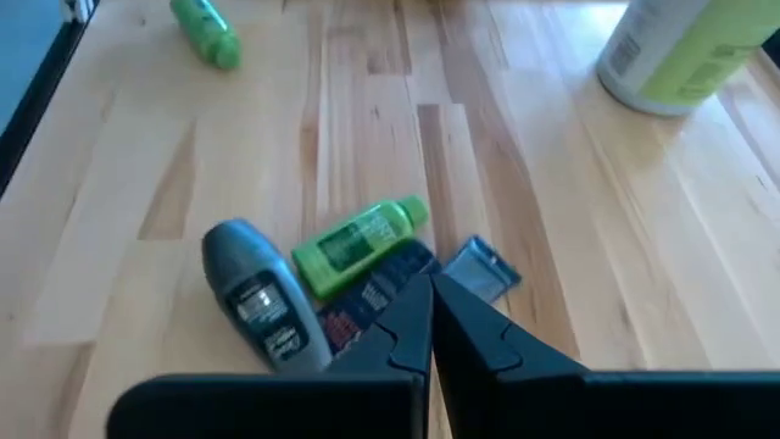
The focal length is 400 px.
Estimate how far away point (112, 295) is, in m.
0.252
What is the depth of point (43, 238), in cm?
26.7
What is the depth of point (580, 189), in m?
0.324
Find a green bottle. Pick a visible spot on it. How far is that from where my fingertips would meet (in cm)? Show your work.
Where the fingertips would meet: at (436, 285), depth ≈ 10.9 cm
Green bottle: at (334, 256), depth ≈ 25.2 cm
Forward = object depth - fingertip depth = 25.2 - 10.9 = 14.3 cm
Right of the fingertips ≈ -5.1 cm
Down from the fingertips ≈ 0.6 cm
Total distance = sqrt(forward^2 + right^2 + down^2) = sqrt(14.3^2 + (-5.1)^2 + 0.6^2) = 15.2 cm
